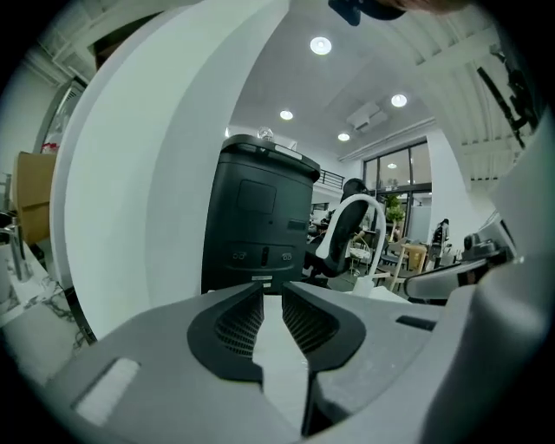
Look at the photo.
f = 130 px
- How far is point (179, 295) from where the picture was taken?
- 7.5 inches
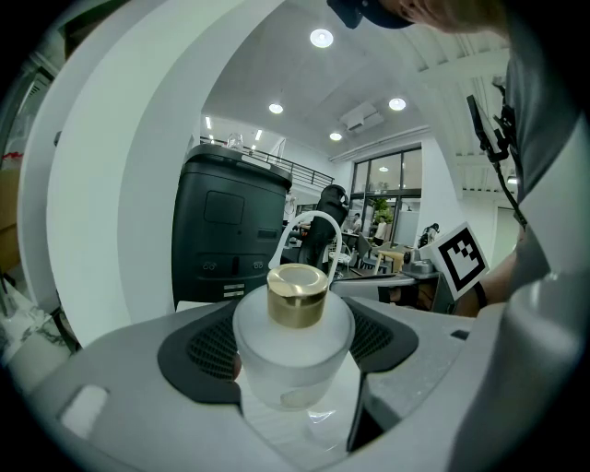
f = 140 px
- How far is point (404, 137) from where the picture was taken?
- 149.2 inches
